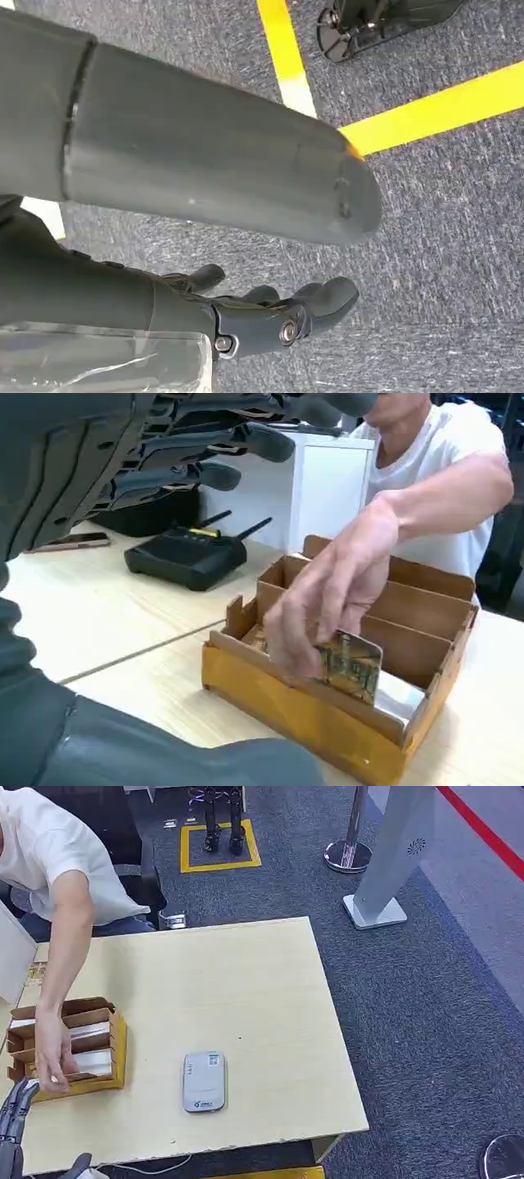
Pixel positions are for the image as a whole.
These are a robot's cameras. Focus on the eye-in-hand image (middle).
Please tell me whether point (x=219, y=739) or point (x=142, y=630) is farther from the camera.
point (x=142, y=630)

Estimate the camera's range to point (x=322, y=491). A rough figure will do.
626 mm

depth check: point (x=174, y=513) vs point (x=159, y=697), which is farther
point (x=174, y=513)

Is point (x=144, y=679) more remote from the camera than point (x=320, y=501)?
no

